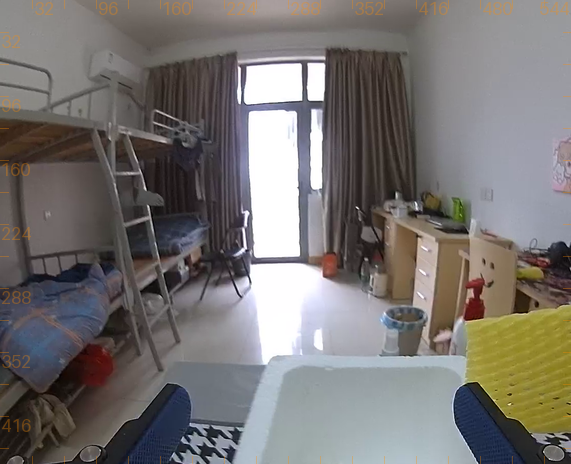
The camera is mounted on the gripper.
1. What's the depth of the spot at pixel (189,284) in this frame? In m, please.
3.18 meters
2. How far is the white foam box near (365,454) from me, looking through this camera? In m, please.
0.23 meters
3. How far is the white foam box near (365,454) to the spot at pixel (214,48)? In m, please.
4.21 meters
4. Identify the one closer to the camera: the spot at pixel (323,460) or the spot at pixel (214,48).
the spot at pixel (323,460)
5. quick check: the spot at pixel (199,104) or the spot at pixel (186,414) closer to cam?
the spot at pixel (186,414)
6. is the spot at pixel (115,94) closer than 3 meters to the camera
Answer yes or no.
yes
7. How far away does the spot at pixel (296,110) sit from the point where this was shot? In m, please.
3.63 meters
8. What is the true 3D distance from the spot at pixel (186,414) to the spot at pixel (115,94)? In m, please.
2.02 meters
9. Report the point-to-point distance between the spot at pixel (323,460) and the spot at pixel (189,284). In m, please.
3.14 meters
